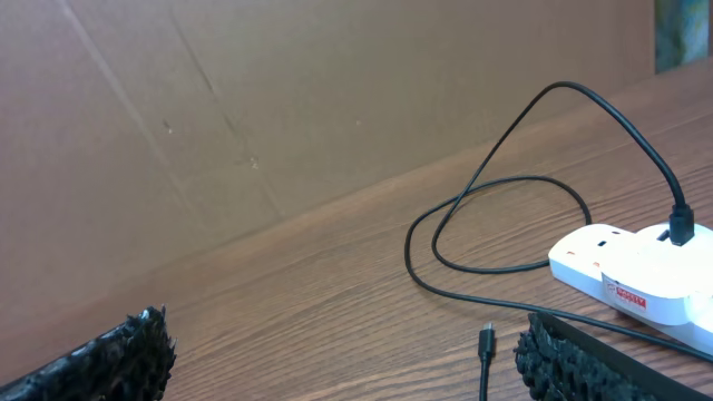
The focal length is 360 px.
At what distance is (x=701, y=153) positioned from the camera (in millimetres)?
379

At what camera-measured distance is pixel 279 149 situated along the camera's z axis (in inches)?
24.27

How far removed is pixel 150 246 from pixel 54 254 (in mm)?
189

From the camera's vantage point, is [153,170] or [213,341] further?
[153,170]

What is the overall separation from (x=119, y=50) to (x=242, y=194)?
0.289 m

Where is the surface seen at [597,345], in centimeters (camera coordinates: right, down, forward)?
(5.0, 3.0, 7.3)

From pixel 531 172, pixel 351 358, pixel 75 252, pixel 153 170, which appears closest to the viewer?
pixel 351 358

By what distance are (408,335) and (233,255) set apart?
39.2cm

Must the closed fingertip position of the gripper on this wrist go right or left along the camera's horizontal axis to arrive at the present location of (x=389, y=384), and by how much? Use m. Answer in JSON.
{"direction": "right", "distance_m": 0.029}

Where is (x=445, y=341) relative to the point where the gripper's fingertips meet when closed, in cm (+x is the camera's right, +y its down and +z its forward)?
(7.8, 8.6, 20.9)

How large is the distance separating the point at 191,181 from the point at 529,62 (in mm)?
598

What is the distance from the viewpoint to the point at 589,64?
1.874 ft

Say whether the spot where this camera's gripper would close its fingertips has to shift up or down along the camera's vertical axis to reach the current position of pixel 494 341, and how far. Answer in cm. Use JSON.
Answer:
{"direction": "down", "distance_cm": 7.6}

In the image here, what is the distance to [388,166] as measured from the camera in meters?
0.632

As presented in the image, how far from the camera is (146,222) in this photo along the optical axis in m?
0.663

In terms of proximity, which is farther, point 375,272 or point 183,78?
point 183,78

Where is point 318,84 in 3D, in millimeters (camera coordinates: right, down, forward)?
(-56, -183, 576)

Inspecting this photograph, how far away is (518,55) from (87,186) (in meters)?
0.761

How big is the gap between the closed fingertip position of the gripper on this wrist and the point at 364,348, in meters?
0.258

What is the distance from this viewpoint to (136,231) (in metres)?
0.669

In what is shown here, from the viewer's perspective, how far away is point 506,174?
0.497 meters

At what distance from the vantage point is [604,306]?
0.272 m

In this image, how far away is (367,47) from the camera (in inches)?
21.86

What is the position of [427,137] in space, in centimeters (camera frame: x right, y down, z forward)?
(12.5, -10.4, 61.3)

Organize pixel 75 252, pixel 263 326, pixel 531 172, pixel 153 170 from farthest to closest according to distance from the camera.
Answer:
pixel 75 252 → pixel 153 170 → pixel 531 172 → pixel 263 326

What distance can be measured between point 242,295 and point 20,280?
54.4 centimetres

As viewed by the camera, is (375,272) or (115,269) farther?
(115,269)
